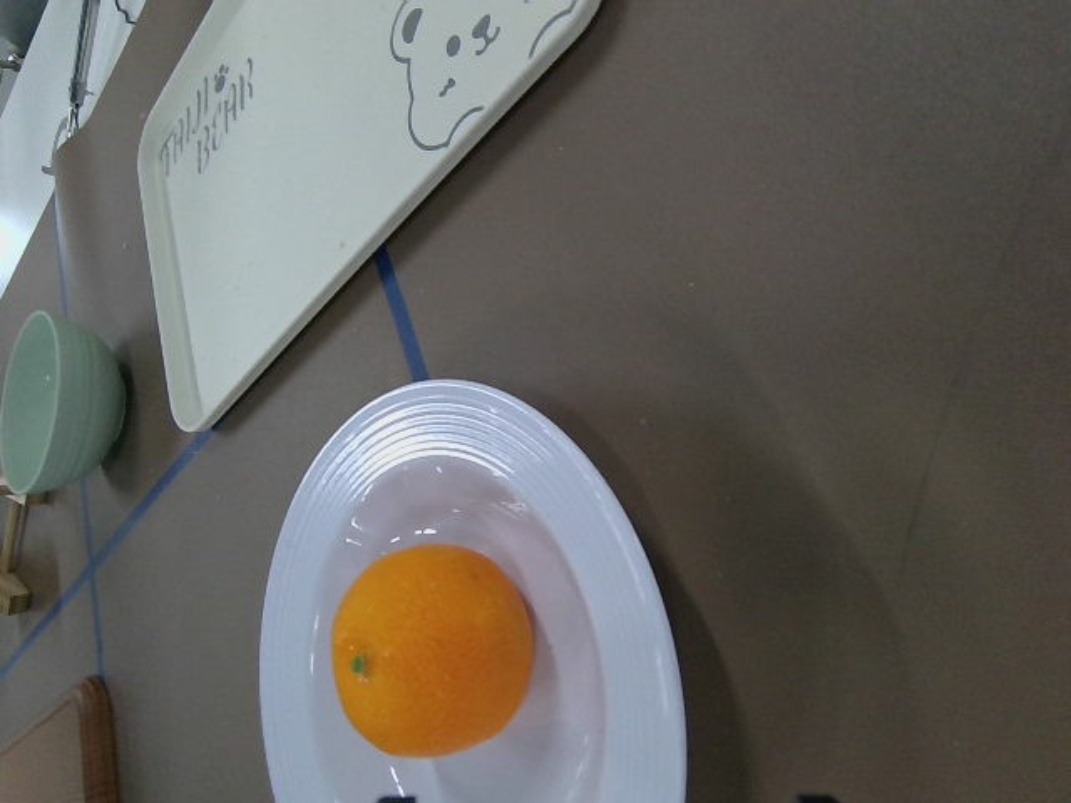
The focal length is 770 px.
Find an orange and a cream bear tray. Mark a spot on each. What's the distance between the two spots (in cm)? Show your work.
Orange: pixel (432, 644), depth ≈ 24.6 cm
Cream bear tray: pixel (307, 121), depth ≈ 43.1 cm
Difference across the image ≈ 25.2 cm
Depth difference = 43.1 - 24.6 = 18.5 cm
Straight-line distance = √(difference across the image² + depth difference²) = √(25.2² + 18.5²) = 31.3 cm
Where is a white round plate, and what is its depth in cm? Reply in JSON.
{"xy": [444, 460], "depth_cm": 28.9}
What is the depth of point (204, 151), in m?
0.52
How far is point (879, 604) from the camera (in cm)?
21.0
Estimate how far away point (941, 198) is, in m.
0.21
